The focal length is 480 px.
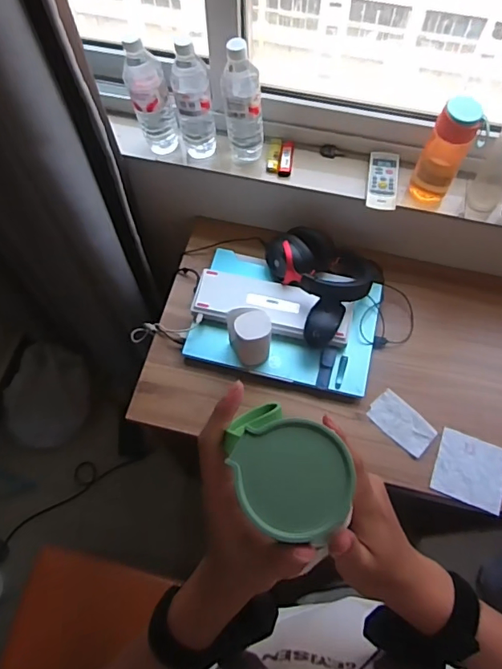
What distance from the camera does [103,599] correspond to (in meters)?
1.112

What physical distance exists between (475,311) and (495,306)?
1.69 inches

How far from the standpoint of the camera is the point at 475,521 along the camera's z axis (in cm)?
153.0

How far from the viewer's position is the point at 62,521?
4.959 ft

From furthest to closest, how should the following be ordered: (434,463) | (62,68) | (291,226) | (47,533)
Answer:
(47,533) → (291,226) → (434,463) → (62,68)

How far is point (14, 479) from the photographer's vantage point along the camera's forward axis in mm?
1570

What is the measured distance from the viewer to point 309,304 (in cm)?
94.2

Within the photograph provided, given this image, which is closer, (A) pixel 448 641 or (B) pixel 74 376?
(A) pixel 448 641

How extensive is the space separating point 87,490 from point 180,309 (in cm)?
89.3

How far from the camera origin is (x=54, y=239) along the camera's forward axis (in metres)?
1.095

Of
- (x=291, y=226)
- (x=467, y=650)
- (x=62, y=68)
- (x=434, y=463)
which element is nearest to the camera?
(x=467, y=650)

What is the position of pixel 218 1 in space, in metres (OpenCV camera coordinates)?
(-0.052, -0.531, 0.770)

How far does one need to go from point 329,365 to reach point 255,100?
1.617ft

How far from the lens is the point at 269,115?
0.949m

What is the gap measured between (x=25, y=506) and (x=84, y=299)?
75.4cm

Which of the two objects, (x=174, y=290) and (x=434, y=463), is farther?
(x=174, y=290)

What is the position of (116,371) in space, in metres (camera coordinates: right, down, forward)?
(-0.437, 0.121, 1.574)

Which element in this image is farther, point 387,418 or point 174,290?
point 174,290

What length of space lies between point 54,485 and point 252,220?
1123mm

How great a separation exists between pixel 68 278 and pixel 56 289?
0.325ft

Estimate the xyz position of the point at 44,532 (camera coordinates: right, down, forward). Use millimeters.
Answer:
(-659, 631, 1544)

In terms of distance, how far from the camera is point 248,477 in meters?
0.284

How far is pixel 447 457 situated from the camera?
2.894 feet
